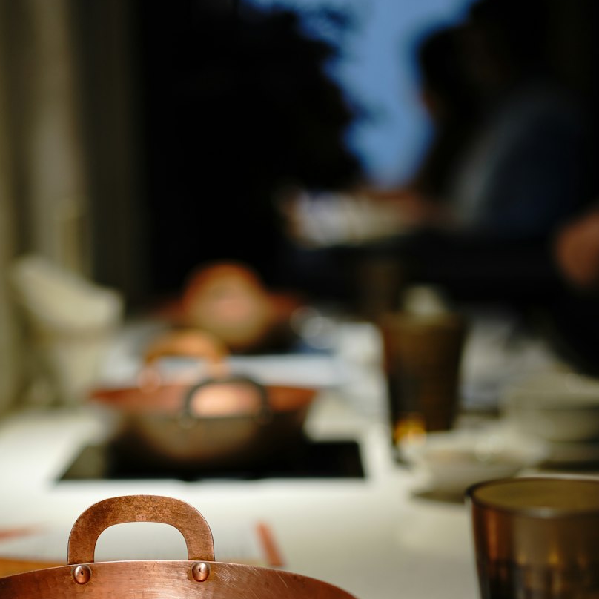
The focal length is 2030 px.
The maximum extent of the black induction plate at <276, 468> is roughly 0.27 metres.
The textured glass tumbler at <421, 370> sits 1.90 metres from the camera.
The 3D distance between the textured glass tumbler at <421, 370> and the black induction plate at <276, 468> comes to 0.18 metres.
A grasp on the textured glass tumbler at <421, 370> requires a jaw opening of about 0.07 metres.
